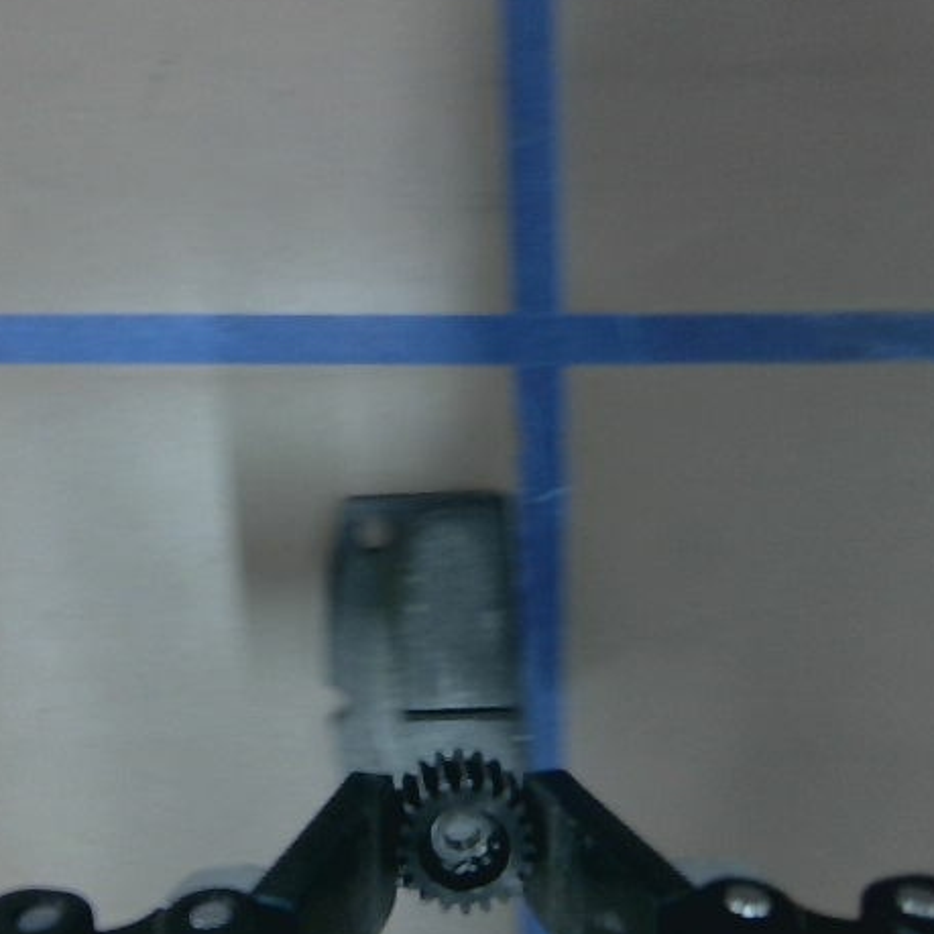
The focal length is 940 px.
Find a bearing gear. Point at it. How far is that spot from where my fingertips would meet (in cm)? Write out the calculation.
Where the fingertips would meet: pixel (455, 816), depth ≈ 16.0 cm
Bearing gear: pixel (464, 839), depth ≈ 13.8 cm
Forward = object depth − fingertip depth = 13.8 − 16.0 = -2.2 cm
Right of the fingertips ≈ 0.0 cm
Down from the fingertips ≈ -0.5 cm
Straight-line distance = √(forward² + right² + down²) = √((-2.2)² + 0.0² + (-0.5)²) = 2.3 cm
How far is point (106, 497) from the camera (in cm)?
19.8
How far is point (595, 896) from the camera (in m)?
0.12
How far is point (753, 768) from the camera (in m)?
0.21
